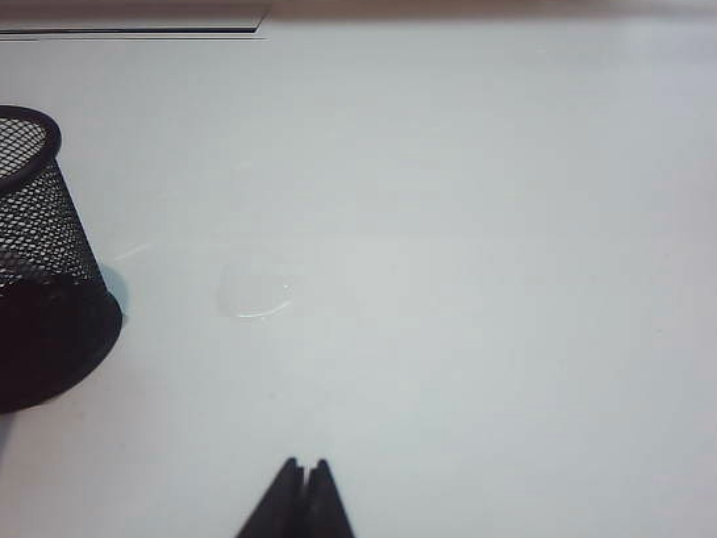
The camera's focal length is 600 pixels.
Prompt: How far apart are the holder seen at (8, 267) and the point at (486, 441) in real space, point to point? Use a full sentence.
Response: Going straight from the holder seen at (8, 267) to the point at (486, 441) covers 7.8 inches.

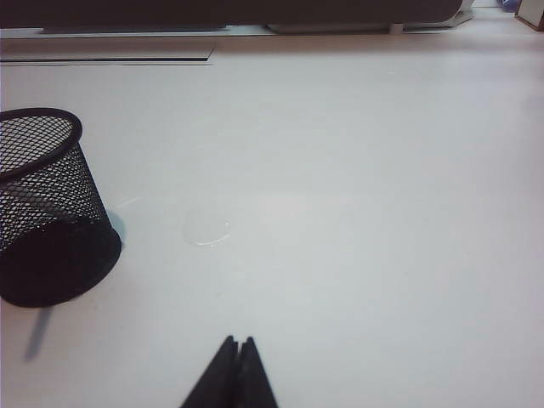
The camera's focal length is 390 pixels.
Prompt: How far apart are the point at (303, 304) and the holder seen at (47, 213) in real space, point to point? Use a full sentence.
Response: Going straight from the point at (303, 304) to the holder seen at (47, 213) covers 6.5 inches.

